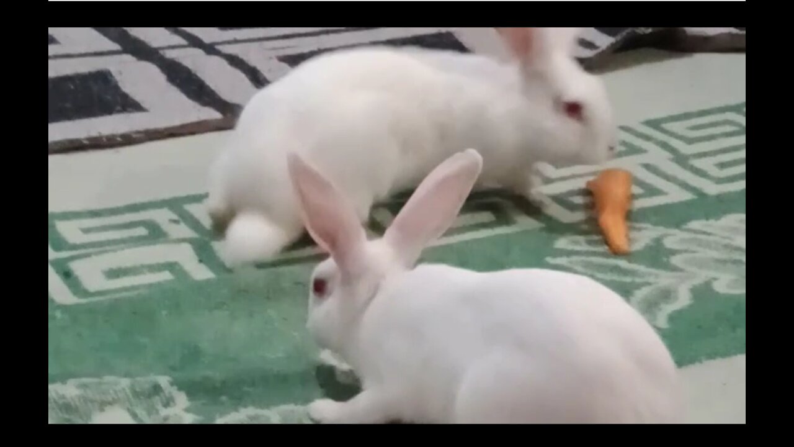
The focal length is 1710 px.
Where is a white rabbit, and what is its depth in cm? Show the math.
Position in the image: (404, 130)
Edge pixels: (210, 177), (601, 82)
Apparent size = sqrt((601 - 210)^2 + (177 - 82)^2) = 402 px
Actual size: about 37.1 cm
Depth = focal length * actual size / apparent size = 1710 * 37.1 / 402 = 157.8 cm
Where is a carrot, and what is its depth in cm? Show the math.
Position in the image: (613, 207)
Edge pixels: (609, 169), (618, 254)
Apparent size = sqrt((618 - 609)^2 + (254 - 169)^2) = 85 px
Actual size: about 7.9 cm
Depth = focal length * actual size / apparent size = 1710 * 7.9 / 85 = 158.9 cm
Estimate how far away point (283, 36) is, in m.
2.06
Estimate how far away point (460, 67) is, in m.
1.64
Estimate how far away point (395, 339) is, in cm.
127.3
